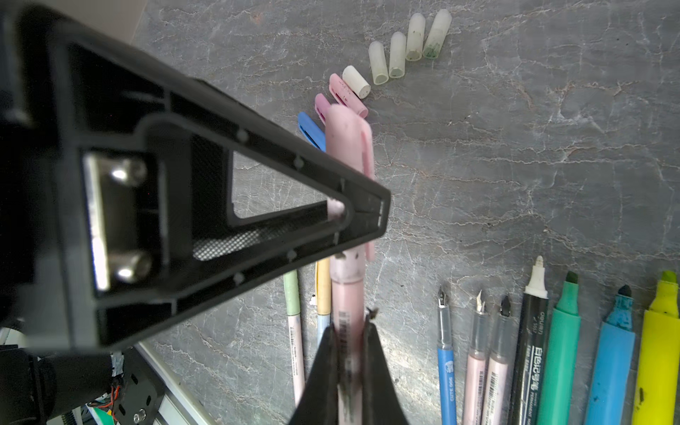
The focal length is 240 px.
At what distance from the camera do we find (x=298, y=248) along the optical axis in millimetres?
79

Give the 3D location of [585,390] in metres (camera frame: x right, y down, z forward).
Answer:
(0.160, 0.118, 0.162)

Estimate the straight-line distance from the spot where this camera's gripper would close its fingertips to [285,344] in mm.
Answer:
186

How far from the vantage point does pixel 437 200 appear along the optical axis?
0.699 feet

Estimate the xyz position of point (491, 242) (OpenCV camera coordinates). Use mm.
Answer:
(115, 29, 195)

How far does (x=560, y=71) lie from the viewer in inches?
7.59

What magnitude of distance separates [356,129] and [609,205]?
0.205m

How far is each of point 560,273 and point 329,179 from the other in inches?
7.74

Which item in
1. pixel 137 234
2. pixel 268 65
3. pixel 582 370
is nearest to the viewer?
pixel 137 234

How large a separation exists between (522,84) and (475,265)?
147 millimetres

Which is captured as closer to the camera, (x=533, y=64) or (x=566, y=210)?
(x=566, y=210)

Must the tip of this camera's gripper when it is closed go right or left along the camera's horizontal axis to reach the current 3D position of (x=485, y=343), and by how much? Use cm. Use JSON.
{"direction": "right", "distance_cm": 10.6}

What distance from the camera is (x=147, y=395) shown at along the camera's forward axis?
0.953 ft

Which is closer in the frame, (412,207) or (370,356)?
(370,356)

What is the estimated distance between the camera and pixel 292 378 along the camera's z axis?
24.0cm

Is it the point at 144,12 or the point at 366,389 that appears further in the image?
the point at 144,12

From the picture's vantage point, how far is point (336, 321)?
0.086 m

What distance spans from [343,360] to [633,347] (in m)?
0.204

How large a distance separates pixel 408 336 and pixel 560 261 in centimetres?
12.8

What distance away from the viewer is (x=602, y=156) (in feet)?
0.579

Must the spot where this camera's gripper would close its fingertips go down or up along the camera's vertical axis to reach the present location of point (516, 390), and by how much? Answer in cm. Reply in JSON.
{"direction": "down", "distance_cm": 7.1}

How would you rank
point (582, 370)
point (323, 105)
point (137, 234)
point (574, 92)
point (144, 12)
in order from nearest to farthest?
point (137, 234) → point (582, 370) → point (574, 92) → point (323, 105) → point (144, 12)

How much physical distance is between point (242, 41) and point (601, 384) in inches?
18.66

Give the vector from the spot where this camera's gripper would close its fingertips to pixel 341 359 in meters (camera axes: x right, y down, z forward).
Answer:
(-0.001, -0.001, -0.012)

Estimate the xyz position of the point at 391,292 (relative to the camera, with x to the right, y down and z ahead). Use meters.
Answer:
(0.039, 0.074, 0.217)

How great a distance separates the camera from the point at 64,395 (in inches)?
10.42

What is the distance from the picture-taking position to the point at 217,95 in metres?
0.060
